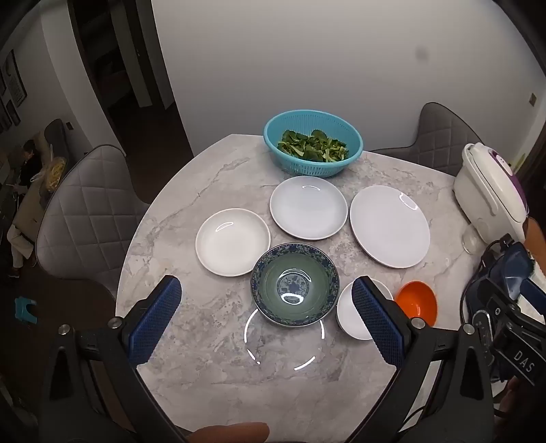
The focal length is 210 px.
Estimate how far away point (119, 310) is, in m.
0.35
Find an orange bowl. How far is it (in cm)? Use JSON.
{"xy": [416, 299], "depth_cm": 33.0}
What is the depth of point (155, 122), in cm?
216.3
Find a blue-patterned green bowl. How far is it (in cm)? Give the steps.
Position in the image: (294, 280)
Edges: (250, 284), (339, 284)
Span in the image = 339 − 250 = 89 px
Physical span ≈ 15.1 cm
Depth = focal length × physical span / span in the image = 210 × 15.1 / 89 = 35.6 cm
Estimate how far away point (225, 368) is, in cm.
29.9
